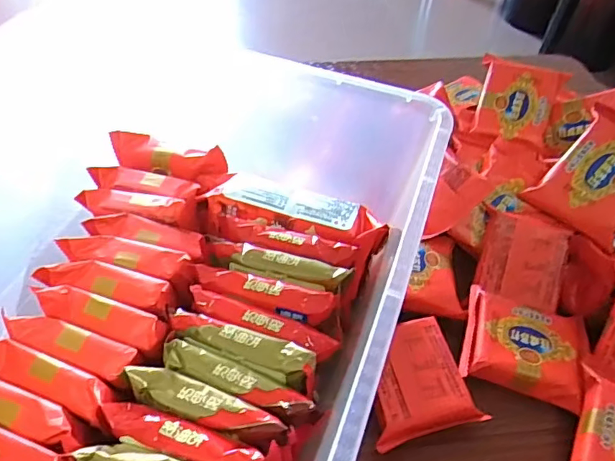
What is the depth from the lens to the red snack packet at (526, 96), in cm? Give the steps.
Edge pixels: (483, 59), (569, 77)
Real size parallel to the image plane ~ 7.3 cm
Apparent size = sqrt((569 - 483)**2 + (77 - 59)**2) = 88 px
Focal length ~ 520 px
Distance = focal length * real size / apparent size = 520 * 7.3 / 88 = 43.1 cm
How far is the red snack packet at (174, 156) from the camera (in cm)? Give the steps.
Edge pixels: (113, 148), (228, 167)
Real size parallel to the image plane ~ 8.8 cm
Apparent size = sqrt((228 - 113)**2 + (167 - 148)**2) = 117 px
Distance = focal length * real size / apparent size = 520 * 8.8 / 117 = 39.1 cm
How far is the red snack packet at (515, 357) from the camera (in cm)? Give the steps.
Edge pixels: (464, 333), (581, 371)
Real size parallel to the image plane ~ 8.2 cm
Apparent size = sqrt((581 - 464)**2 + (371 - 333)**2) = 123 px
Distance = focal length * real size / apparent size = 520 * 8.2 / 123 = 34.7 cm
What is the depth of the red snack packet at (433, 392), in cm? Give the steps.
Edge pixels: (377, 452), (490, 415)
Real size parallel to the image plane ~ 7.4 cm
Apparent size = sqrt((490 - 377)**2 + (452 - 415)**2) = 119 px
Distance = focal length * real size / apparent size = 520 * 7.4 / 119 = 32.3 cm
